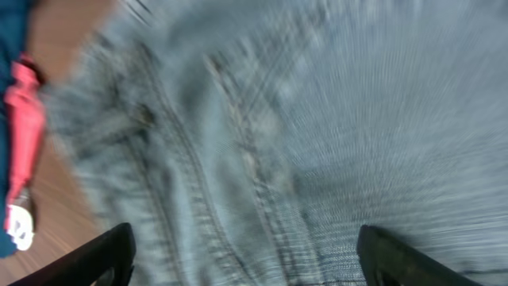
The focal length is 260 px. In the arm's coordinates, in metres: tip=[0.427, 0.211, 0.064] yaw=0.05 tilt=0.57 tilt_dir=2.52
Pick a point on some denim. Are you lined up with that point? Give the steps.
Denim: pixel (268, 123)
Where the gripper would land: (305, 190)
Gap right in the picture ~ -0.025 m
Gap up in the picture ~ 0.041 m
Picture right, in the arm's axes = (cos(yaw), sin(yaw)) = (cos(0.05), sin(0.05)) = (0.999, 0.050)
Picture up, in the arm's axes = (-sin(yaw), cos(yaw)) = (-0.050, 0.999)
Move = gap right * picture right + gap up * picture up = -0.025 * (0.999, 0.050) + 0.041 * (-0.050, 0.999) = (-0.027, 0.040) m
Target = tip + move = (0.427, 0.211) + (-0.027, 0.040) = (0.400, 0.251) m
Length of the move = sqrt((-0.027)**2 + 0.040**2) = 0.048 m
Lined up (within 0.02 m)? 0.048 >= 0.02, so no
